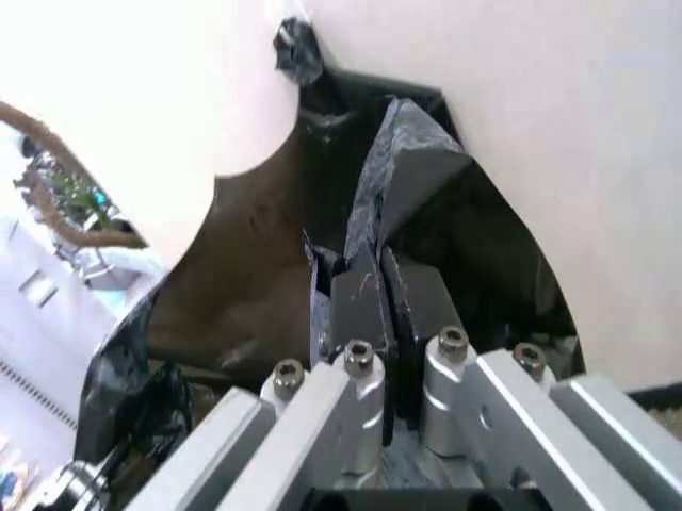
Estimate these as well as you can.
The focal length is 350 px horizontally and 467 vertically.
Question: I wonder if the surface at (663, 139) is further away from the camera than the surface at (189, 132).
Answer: no

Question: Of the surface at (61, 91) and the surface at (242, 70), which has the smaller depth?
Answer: the surface at (242, 70)

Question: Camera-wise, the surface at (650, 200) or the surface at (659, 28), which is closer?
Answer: the surface at (659, 28)

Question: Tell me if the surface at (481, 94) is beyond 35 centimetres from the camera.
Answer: yes

